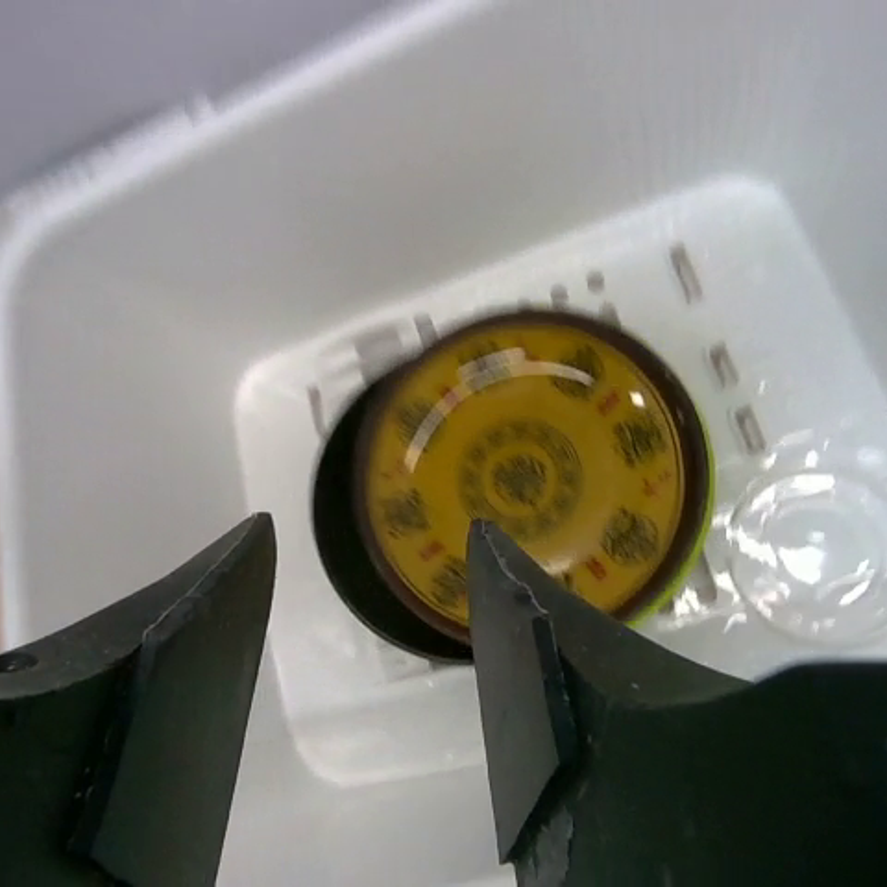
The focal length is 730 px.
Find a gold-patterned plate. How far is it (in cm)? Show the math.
Location: (540, 424)
Opposite edges: (355, 493), (709, 449)
Span in the image = sqrt((709 - 355)^2 + (493 - 449)^2) = 357 px
True span ≈ 15.2 cm
Distance = focal length * true span / span in the image = 730 * 15.2 / 357 = 31.1 cm
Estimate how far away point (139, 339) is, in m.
0.34
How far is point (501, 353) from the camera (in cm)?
32.1
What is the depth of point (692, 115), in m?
0.30
